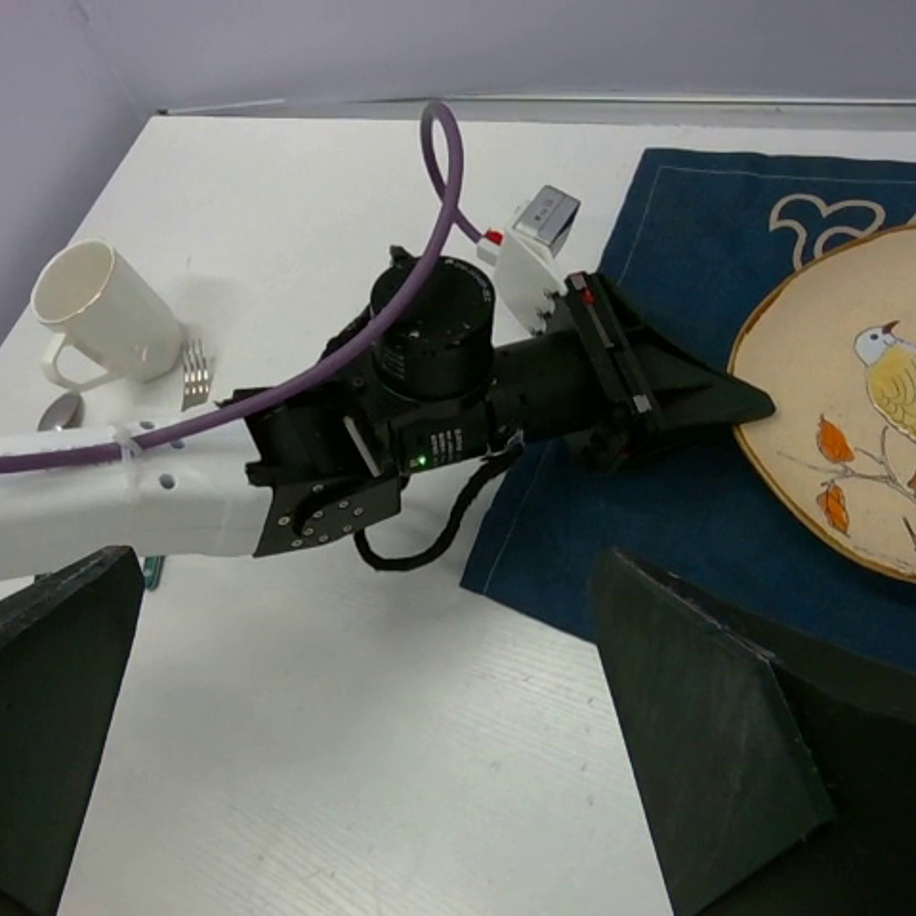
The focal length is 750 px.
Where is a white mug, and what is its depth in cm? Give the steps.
Pixel: (96, 304)
Edge pixels: (95, 241), (116, 377)
Size in the image = √((116 − 95)² + (377 − 241)²) = 138 px
True size ≈ 11.3 cm
Depth = focal length × true size / size in the image = 750 × 11.3 / 138 = 61.4 cm
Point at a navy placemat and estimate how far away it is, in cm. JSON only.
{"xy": [716, 228], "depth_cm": 51.2}
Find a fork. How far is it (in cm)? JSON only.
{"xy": [195, 361], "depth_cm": 65.8}
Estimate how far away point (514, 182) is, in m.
0.61
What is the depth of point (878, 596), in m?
0.38
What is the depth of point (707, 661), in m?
0.10
